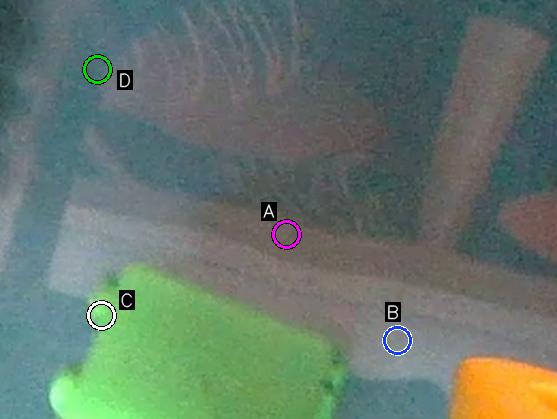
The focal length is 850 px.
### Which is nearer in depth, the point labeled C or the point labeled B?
point labeled C

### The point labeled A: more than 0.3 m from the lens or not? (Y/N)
N

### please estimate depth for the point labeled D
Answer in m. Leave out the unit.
0.188

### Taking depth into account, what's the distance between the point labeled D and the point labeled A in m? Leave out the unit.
0.058

